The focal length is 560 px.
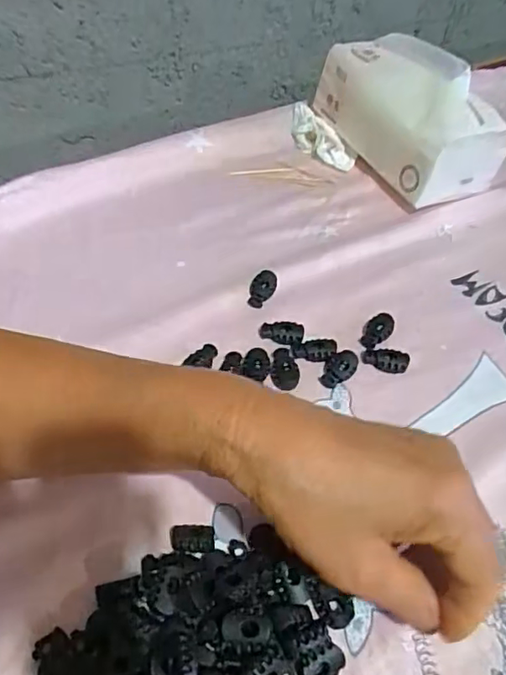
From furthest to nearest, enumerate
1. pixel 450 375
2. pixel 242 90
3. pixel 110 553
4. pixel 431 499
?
1. pixel 242 90
2. pixel 450 375
3. pixel 110 553
4. pixel 431 499

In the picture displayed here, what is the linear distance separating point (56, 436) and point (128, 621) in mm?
91

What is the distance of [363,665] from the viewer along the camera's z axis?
0.856 ft

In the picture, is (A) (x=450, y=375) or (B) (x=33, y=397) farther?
(A) (x=450, y=375)

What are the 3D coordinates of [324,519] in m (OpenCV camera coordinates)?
(0.028, 0.070, 0.216)

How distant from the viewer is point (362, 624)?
0.896ft

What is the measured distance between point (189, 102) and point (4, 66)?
9.44 inches

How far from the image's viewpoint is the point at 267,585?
271mm

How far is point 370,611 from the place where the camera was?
0.904 ft

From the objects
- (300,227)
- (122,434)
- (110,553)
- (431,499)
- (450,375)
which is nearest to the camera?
(431,499)

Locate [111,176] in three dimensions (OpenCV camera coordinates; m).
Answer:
(-0.117, -0.133, 0.471)

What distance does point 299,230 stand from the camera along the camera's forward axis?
45.9 centimetres

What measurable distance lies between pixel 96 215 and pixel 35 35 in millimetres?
354

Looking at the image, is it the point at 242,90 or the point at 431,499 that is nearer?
the point at 431,499

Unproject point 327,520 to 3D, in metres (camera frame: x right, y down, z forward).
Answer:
(0.029, 0.071, 0.215)

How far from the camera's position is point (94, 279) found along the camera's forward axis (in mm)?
437

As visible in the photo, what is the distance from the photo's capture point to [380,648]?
26.5 cm

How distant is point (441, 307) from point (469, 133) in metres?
0.14

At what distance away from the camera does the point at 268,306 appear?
0.40m

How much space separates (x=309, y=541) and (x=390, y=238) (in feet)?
0.97

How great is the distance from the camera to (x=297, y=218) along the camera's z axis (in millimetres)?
469

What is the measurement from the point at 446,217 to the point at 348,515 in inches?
12.97

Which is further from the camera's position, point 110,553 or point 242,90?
point 242,90
